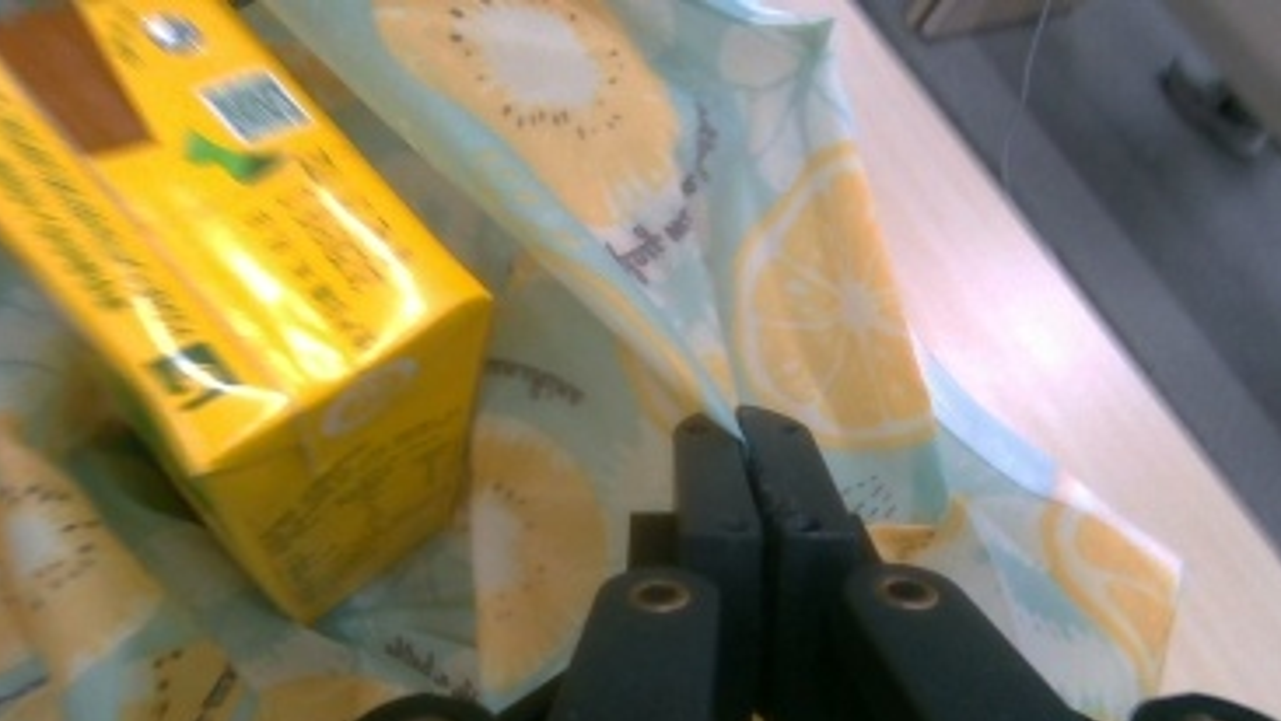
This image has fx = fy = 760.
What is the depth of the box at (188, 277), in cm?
9.4
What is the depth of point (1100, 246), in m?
1.533
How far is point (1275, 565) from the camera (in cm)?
30.1
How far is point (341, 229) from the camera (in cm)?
9.8
